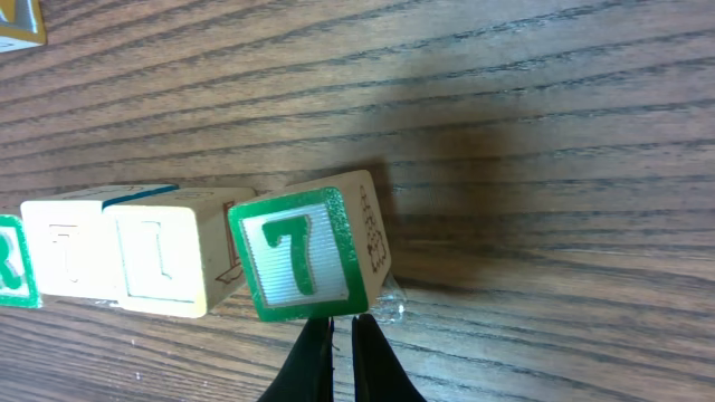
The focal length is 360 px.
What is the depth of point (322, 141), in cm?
10.8
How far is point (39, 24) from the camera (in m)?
0.13
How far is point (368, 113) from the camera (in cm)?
10.3
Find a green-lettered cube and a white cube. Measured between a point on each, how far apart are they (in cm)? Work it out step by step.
Green-lettered cube: at (308, 229), depth ≈ 8.1 cm
White cube: at (182, 269), depth ≈ 9.3 cm
Gap across the image ≈ 3.6 cm
Depth gap = 9.3 - 8.1 = 1.2 cm
Distance = sqrt(gap across the image^2 + depth gap^2) = sqrt(3.6^2 + 1.2^2) = 3.8 cm
